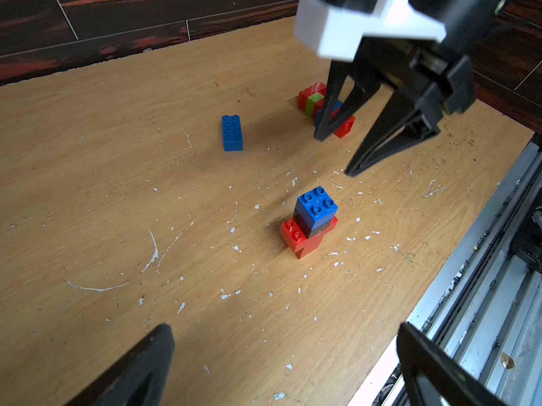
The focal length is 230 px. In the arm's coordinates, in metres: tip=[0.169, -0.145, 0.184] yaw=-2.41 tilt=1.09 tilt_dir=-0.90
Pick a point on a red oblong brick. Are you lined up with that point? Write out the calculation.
Red oblong brick: at (297, 241)
Spot straight below the gripper: (258, 359)
Error right in the picture ≈ 0.037 m
Error up in the picture ≈ 0.103 m
Picture right, in the arm's axes = (cos(yaw), sin(yaw)) = (cos(-2.41), sin(-2.41)) = (-0.744, -0.668)
Picture up, in the arm's axes = (-sin(yaw), cos(yaw)) = (0.668, -0.744)
Move = error right × picture right + error up × picture up = 0.037 × (-0.744, -0.668) + 0.103 × (0.668, -0.744) = (0.041, -0.101) m
Target = tip + move = (0.169, -0.145) + (0.041, -0.101) = (0.210, -0.246) m
Length of the move = √(0.041² + (-0.101)²) = 0.109 m
Lined up (within 0.02 m)? 0.109 ≥ 0.02, so no
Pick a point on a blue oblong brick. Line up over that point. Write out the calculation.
Blue oblong brick: at (232, 133)
Spot straight below the gripper: (258, 359)
Error right in the picture ≈ -0.059 m
Error up in the picture ≈ 0.298 m
Picture right, in the arm's axes = (cos(yaw), sin(yaw)) = (cos(-2.41), sin(-2.41)) = (-0.744, -0.668)
Picture up, in the arm's axes = (-sin(yaw), cos(yaw)) = (0.668, -0.744)
Move = error right × picture right + error up × picture up = -0.059 × (-0.744, -0.668) + 0.298 × (0.668, -0.744) = (0.243, -0.182) m
Target = tip + move = (0.169, -0.145) + (0.243, -0.182) = (0.412, -0.327) m
Length of the move = √(0.243² + (-0.182)²) = 0.304 m
Lined up already (within 0.02 m)? 0.304 ≥ 0.02, so no
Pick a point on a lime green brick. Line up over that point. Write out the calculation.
Lime green brick: at (313, 101)
Spot straight below the gripper: (258, 359)
Error right in the picture ≈ 0.085 m
Error up in the picture ≈ 0.391 m
Picture right, in the arm's axes = (cos(yaw), sin(yaw)) = (cos(-2.41), sin(-2.41)) = (-0.744, -0.668)
Picture up, in the arm's axes = (-sin(yaw), cos(yaw)) = (0.668, -0.744)
Move = error right × picture right + error up × picture up = 0.085 × (-0.744, -0.668) + 0.391 × (0.668, -0.744) = (0.198, -0.348) m
Target = tip + move = (0.169, -0.145) + (0.198, -0.348) = (0.367, -0.493) m
Length of the move = √(0.198² + (-0.348)²) = 0.400 m
Lined up already (within 0.02 m)? 0.400 ≥ 0.02, so no
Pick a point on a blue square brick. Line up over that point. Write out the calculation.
Blue square brick: at (316, 205)
Spot straight below the gripper: (258, 359)
Error right in the picture ≈ 0.050 m
Error up in the picture ≈ 0.120 m
Picture right, in the arm's axes = (cos(yaw), sin(yaw)) = (cos(-2.41), sin(-2.41)) = (-0.744, -0.668)
Picture up, in the arm's axes = (-sin(yaw), cos(yaw)) = (0.668, -0.744)
Move = error right × picture right + error up × picture up = 0.050 × (-0.744, -0.668) + 0.120 × (0.668, -0.744) = (0.043, -0.123) m
Target = tip + move = (0.169, -0.145) + (0.043, -0.123) = (0.212, -0.268) m
Length of the move = √(0.043² + (-0.123)²) = 0.130 m
Lined up already (within 0.02 m)? 0.130 ≥ 0.02, so no
